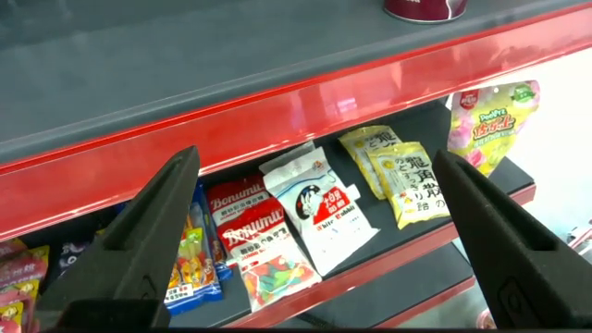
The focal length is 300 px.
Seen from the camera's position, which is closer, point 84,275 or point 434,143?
point 84,275

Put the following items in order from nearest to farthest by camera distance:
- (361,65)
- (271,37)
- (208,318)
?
(361,65) → (271,37) → (208,318)

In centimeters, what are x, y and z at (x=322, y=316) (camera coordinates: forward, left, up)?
(86.1, -7.3, -40.8)

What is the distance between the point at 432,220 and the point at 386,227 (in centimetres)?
9.2

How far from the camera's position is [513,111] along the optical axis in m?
0.555

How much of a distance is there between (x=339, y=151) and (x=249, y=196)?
235mm

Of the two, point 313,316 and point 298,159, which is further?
point 313,316

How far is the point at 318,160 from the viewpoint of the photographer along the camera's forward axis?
2.037 ft

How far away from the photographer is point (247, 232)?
534 millimetres

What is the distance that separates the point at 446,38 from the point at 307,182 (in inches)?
15.53

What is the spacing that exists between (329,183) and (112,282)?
0.530 meters

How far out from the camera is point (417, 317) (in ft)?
3.141

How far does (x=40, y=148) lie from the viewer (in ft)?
0.542

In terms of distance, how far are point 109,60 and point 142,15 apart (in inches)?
3.26

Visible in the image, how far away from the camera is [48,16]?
29.1 cm

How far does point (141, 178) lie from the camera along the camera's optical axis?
18.5 cm

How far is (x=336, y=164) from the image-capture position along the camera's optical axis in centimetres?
67.7

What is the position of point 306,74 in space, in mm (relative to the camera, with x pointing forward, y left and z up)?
(197, -7, 64)

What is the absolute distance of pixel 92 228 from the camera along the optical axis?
0.583 meters

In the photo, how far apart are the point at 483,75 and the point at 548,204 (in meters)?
1.361

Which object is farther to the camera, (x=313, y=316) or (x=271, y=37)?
(x=313, y=316)

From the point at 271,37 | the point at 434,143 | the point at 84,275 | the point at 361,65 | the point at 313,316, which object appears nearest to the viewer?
the point at 84,275

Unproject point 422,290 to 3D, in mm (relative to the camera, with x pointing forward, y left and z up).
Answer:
(881, -365, -342)
